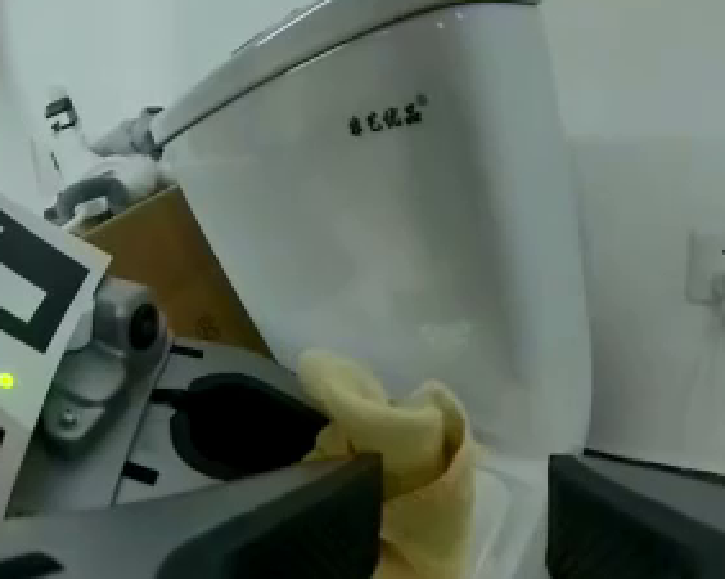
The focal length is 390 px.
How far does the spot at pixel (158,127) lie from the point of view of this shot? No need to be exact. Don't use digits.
fourteen inches
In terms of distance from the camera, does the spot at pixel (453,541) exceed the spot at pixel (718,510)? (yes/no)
yes
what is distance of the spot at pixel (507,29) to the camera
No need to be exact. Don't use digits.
six inches
